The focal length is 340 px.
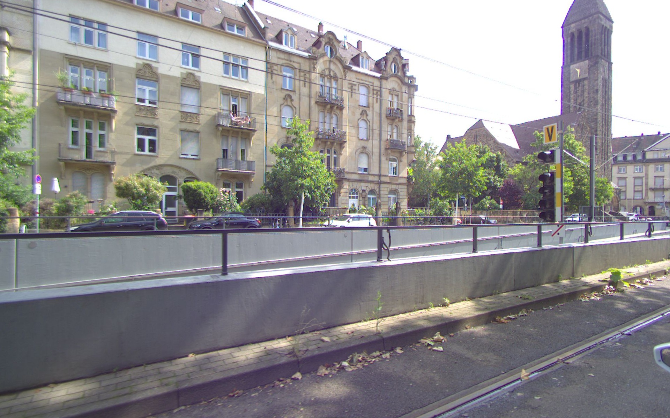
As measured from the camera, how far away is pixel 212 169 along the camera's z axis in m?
29.2

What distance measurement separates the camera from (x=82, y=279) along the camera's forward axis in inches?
356

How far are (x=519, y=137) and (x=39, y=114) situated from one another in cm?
7758

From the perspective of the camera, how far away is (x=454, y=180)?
30.3 metres

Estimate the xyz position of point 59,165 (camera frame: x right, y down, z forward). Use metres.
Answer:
(-18.89, -3.00, 23.35)

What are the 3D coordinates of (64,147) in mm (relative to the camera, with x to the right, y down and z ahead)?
(-18892, -4246, 23765)

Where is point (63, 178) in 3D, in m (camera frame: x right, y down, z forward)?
(-18.97, -2.19, 23.77)

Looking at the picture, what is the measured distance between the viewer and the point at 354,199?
37.5 m

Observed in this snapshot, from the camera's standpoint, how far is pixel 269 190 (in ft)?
89.9

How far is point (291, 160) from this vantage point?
21.6 m

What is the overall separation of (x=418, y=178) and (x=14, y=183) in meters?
52.7

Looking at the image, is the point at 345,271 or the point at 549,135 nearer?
the point at 549,135

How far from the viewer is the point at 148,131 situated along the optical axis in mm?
27086

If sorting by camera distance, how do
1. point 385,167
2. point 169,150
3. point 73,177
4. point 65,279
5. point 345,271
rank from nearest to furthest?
point 65,279 → point 345,271 → point 73,177 → point 169,150 → point 385,167

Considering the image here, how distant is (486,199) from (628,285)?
44784 mm

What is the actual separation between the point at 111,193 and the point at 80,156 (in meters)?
3.10

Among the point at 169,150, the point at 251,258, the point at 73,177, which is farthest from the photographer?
the point at 169,150

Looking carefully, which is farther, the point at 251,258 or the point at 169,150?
the point at 169,150

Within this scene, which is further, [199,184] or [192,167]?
[192,167]

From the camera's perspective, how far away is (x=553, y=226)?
751cm

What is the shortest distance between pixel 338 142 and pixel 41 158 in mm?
23919

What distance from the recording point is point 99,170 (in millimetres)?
25007

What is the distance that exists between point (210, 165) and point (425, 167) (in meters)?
40.6
